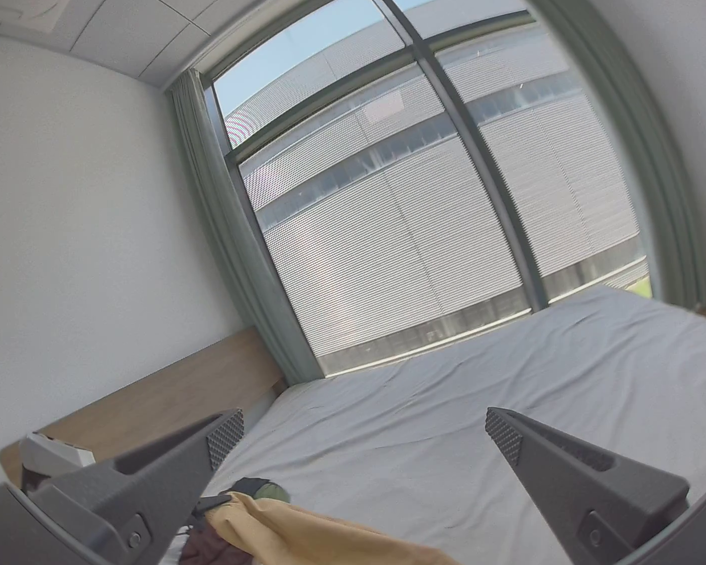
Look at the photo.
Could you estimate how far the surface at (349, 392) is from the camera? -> ~1.25 metres.
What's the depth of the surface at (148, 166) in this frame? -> ~1.34 metres.
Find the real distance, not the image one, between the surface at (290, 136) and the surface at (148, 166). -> ~0.96 metres.
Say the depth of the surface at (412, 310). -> ~1.50 metres.
